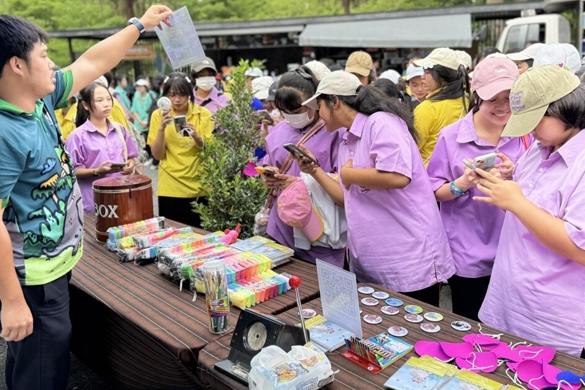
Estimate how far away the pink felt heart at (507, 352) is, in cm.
161.0
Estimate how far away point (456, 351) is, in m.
1.636
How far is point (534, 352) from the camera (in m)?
1.588
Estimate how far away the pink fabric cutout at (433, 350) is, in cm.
165.1
